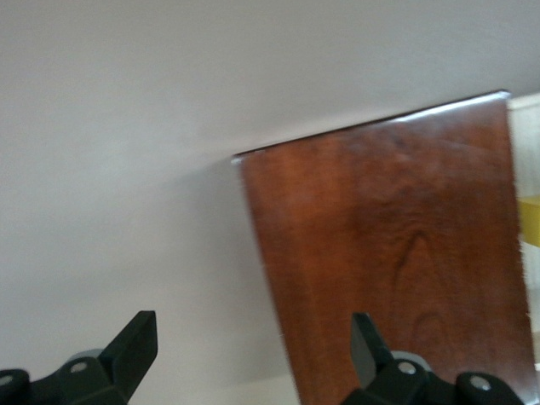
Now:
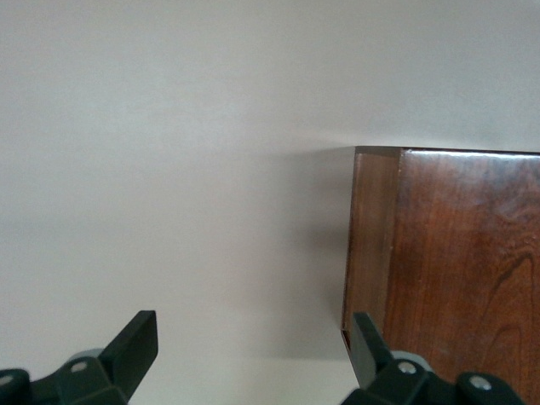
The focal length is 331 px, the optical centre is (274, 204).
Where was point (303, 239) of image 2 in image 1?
[230, 257]
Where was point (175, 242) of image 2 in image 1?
[105, 294]
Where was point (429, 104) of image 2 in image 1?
[315, 79]
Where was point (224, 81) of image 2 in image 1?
[96, 121]
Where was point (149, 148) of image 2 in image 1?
[48, 210]
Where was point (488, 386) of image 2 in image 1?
on the gripper
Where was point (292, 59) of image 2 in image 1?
[156, 77]
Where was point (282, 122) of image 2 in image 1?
[167, 145]
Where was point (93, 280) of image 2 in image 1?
[41, 352]
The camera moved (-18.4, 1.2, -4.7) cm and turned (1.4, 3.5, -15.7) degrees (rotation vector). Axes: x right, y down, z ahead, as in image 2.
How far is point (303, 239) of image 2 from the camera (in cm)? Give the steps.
In image 1: (230, 257)
Lens distortion: small
Corrected for the turn = (230, 257) rotated by (-1.4, -3.5, 15.7) degrees = (195, 249)
Disparity in x = 195 - 303 = -108 px
Pixels from centre = 195 - 274 = -79 px
Depth = (focal length * move right - pixels from centre * move ahead) / disparity = (331 * (-18.4) - (-79) * (-4.7)) / (-108) = (-6090.4 - 371.3) / (-108) = -6461.7 / (-108) = 59.8 cm
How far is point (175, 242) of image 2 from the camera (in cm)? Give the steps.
In image 1: (105, 294)
Lens distortion: small
Corrected for the turn = (105, 294) rotated by (-1.4, -3.5, 15.7) degrees = (58, 252)
Disparity in x = 58 - 175 = -117 px
Pixels from centre = 58 - 274 = -216 px
Depth = (focal length * move right - pixels from centre * move ahead) / disparity = (331 * (-18.4) - (-216) * (-4.7)) / (-117) = (-6090.4 - 1015.2) / (-117) = -7105.6 / (-117) = 60.7 cm
